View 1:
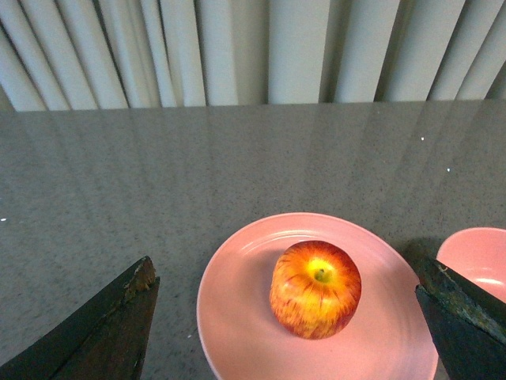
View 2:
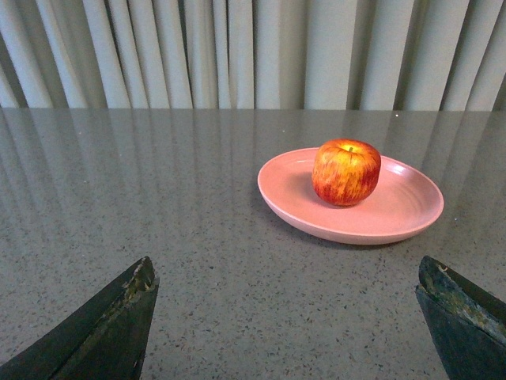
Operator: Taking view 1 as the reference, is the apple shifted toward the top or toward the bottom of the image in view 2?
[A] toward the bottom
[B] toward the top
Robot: [B]
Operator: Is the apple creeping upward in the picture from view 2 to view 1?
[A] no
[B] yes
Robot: [A]
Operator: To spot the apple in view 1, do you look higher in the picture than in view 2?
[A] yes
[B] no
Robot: [B]
